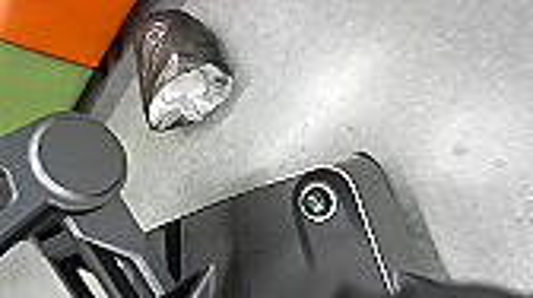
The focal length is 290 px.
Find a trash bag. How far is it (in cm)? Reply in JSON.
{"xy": [179, 49], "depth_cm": 79.3}
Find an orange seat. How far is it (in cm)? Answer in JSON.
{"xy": [65, 26], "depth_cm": 101.3}
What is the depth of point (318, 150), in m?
0.722
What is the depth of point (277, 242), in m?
0.443
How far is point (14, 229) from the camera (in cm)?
31.7
